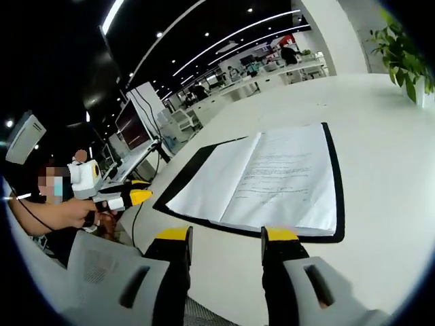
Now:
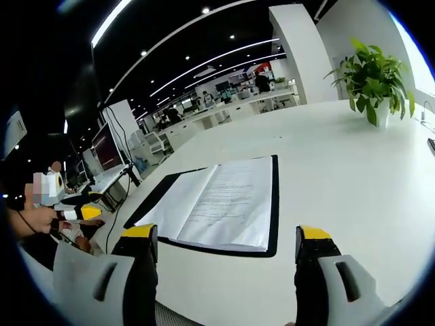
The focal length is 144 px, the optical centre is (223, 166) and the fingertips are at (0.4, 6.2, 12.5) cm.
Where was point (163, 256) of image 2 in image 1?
[203, 243]
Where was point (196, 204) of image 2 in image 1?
[242, 177]
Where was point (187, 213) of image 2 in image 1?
[231, 189]
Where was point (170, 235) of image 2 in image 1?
[211, 216]
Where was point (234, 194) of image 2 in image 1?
[288, 165]
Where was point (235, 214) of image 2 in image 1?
[294, 188]
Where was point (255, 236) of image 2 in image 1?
[325, 217]
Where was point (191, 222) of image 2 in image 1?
[238, 199]
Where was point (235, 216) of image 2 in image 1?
[294, 191]
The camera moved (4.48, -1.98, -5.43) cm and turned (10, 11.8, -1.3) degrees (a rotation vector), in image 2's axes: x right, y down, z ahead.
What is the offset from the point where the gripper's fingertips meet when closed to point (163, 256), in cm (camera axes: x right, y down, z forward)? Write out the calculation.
Same point in image 1: (203, 243)
Lens distortion: too large to triangulate
Estimated depth ≈ 24.2 cm
Right of the camera ≈ -12.7 cm
Down from the camera ≈ 19.2 cm
Offset = (right, down, depth) − fingertips = (-12.7, 19.2, 24.2) − (0.4, 6.2, 12.5) = (-13.1, 13.0, 11.7) cm
Between the fingers? no
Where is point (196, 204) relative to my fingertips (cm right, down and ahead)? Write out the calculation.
Same point in image 1: (242, 177)
Lens distortion: too large to triangulate
Estimated depth ≈ 35.0 cm
Right of the camera ≈ -6.9 cm
Down from the camera ≈ 9.6 cm
Offset = (right, down, depth) − fingertips = (-6.9, 9.6, 35.0) − (0.4, 6.2, 12.5) = (-7.3, 3.4, 22.5) cm
Between the fingers? no
